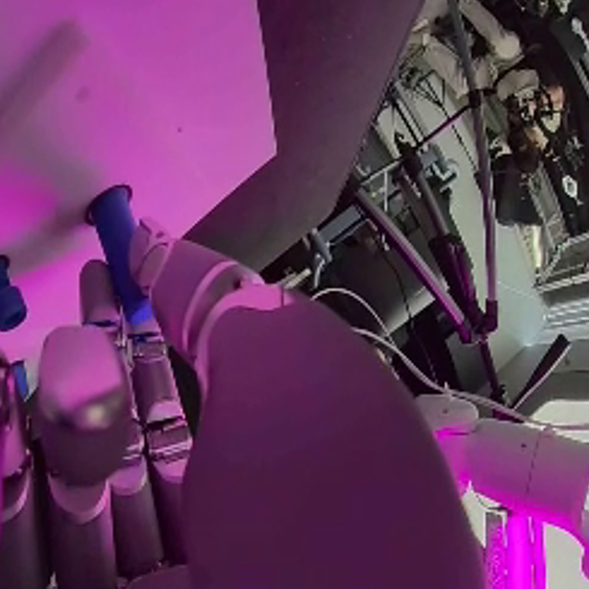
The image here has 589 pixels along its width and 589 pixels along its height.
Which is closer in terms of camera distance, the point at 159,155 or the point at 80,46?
the point at 80,46

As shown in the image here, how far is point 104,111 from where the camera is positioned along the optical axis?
3.51 inches

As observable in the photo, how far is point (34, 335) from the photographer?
0.490 feet

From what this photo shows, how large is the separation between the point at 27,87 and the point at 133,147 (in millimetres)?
53

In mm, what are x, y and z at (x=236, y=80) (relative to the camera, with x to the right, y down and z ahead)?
(-22, -76, 133)

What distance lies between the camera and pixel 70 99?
7.4 cm

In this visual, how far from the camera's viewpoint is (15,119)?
6.2cm

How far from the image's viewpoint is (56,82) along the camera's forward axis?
0.07 m

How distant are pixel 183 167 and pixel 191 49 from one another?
60mm

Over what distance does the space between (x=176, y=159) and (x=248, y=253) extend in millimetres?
294

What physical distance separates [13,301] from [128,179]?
0.06 m

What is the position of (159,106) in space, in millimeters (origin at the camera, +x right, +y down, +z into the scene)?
(-47, -59, 109)

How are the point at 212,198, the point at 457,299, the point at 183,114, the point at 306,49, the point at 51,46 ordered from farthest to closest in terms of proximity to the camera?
the point at 457,299, the point at 212,198, the point at 306,49, the point at 183,114, the point at 51,46

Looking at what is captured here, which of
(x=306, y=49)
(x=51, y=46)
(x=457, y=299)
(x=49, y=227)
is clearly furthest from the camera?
(x=457, y=299)

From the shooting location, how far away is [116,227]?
0.364 feet

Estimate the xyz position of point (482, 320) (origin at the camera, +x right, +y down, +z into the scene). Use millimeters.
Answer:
(395, 29, 636)

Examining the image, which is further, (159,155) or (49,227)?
(159,155)

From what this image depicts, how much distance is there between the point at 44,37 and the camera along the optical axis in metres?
0.06

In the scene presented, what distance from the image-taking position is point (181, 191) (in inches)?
6.71

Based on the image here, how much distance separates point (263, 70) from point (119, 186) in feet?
0.26

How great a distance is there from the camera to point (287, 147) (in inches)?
9.51

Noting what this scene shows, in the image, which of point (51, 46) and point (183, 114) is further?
point (183, 114)

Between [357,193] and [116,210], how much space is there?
0.53m
